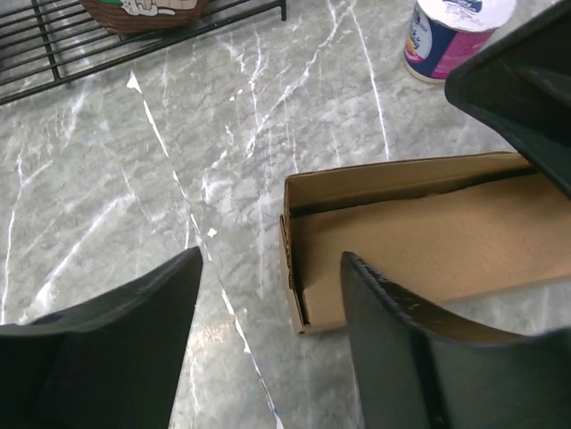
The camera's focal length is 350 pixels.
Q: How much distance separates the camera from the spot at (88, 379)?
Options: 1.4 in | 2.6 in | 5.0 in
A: 2.6 in
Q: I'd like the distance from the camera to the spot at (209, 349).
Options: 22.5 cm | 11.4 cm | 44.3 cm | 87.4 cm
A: 22.5 cm
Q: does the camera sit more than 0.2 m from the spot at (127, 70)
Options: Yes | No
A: Yes
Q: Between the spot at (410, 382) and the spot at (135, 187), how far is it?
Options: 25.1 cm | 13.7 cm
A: 25.1 cm
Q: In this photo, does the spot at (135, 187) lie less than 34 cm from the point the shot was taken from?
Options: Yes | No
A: Yes
